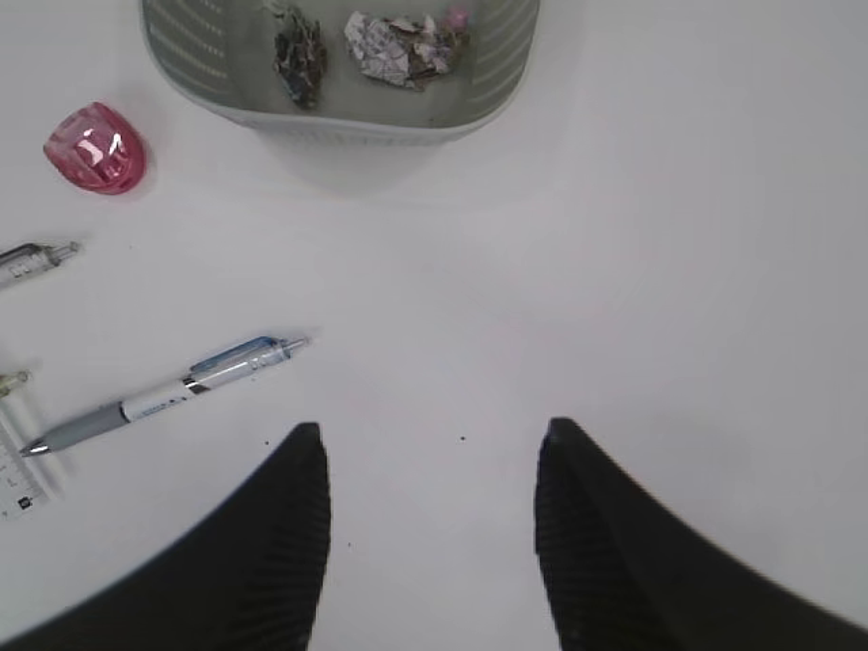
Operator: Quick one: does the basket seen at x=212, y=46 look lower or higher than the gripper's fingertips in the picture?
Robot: higher
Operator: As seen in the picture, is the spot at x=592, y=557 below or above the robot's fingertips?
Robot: below
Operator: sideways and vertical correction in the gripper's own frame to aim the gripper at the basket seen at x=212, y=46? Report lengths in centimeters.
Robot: 9.9 centimeters left / 5.1 centimeters up
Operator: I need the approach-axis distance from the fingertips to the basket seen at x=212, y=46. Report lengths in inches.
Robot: 9.6 inches
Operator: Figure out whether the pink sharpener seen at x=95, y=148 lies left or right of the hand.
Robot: left
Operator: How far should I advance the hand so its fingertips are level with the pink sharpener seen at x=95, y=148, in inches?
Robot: 8.9 inches
